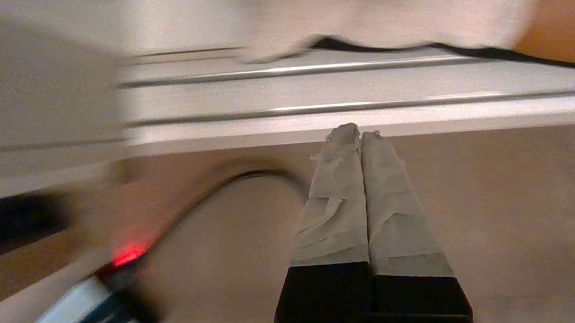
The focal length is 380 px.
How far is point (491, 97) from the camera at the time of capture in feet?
1.235

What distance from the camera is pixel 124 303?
467 millimetres

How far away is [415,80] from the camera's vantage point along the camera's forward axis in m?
0.382

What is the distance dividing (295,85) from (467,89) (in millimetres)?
180

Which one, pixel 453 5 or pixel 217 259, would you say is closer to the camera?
pixel 453 5

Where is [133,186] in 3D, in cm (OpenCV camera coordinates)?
(-19.0, 3.1, 48.2)

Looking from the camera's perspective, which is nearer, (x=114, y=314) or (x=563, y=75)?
(x=563, y=75)

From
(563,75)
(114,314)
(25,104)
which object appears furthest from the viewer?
(114,314)

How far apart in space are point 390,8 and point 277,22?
84 millimetres

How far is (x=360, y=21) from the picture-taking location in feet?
0.904

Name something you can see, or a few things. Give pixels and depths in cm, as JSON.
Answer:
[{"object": "cushion", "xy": [400, 0], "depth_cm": 26.4}]

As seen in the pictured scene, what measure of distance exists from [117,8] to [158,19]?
38mm

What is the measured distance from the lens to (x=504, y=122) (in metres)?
0.381

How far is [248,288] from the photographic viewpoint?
1.589 ft

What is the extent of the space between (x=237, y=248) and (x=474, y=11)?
368 mm

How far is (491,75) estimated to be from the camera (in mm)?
374

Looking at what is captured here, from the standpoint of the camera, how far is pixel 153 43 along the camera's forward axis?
0.396 metres

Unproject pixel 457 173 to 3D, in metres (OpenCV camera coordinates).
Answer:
(0.213, 0.014, 0.454)
